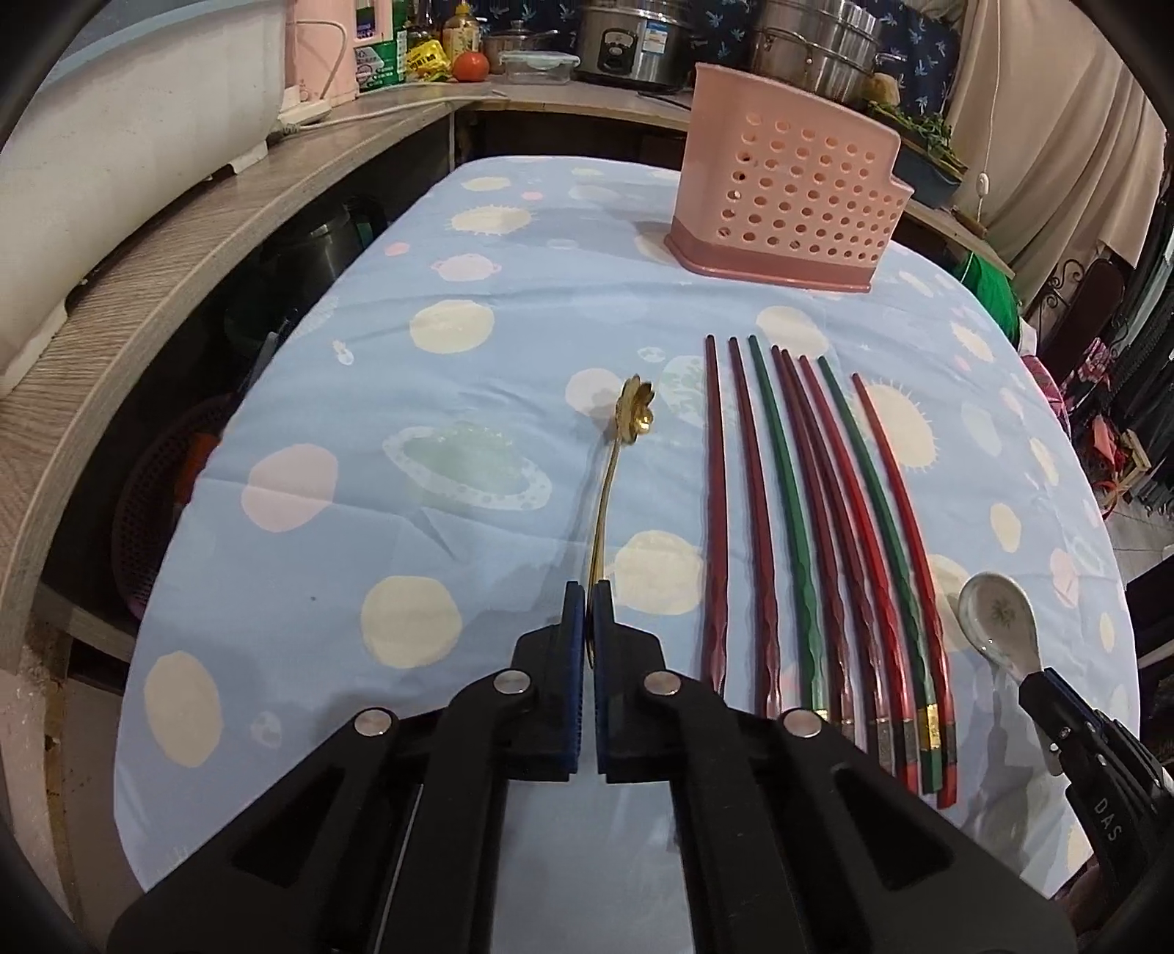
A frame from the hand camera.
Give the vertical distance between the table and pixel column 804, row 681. 0.0 centimetres
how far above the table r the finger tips 1.9 centimetres
